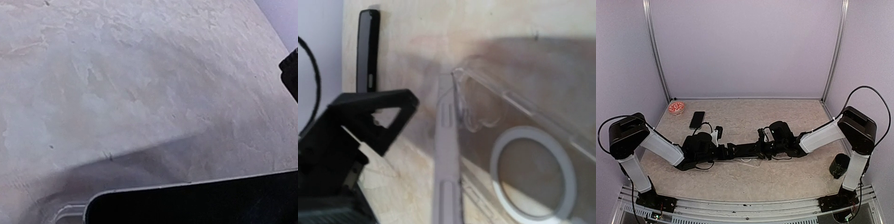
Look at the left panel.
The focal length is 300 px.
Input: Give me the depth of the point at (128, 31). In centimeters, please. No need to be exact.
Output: The camera is 25 cm from the point at (128, 31).
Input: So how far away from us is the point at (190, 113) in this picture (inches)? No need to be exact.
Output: Its depth is about 10 in.
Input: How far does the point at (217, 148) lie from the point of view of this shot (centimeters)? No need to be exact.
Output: It's roughly 25 cm from the lens.
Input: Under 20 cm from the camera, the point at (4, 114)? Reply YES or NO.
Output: YES
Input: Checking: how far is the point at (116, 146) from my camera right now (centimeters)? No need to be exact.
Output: Looks like 18 cm.
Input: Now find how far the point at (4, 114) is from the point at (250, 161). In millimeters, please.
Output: It comes to 218 mm.
